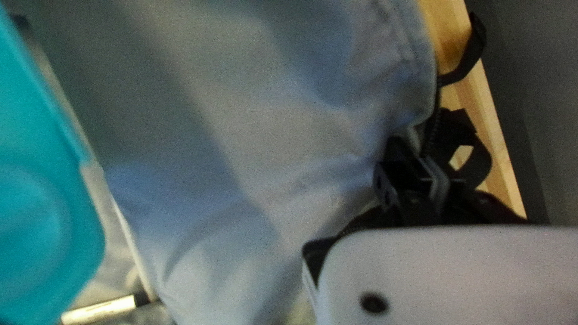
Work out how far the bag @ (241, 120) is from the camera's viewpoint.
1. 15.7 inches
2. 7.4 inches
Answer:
2
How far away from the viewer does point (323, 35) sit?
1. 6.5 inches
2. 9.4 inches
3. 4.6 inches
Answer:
1
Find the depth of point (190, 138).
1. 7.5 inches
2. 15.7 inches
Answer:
1
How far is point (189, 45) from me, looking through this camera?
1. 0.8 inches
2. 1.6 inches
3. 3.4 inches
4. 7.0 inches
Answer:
4
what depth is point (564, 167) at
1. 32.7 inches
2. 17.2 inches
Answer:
2
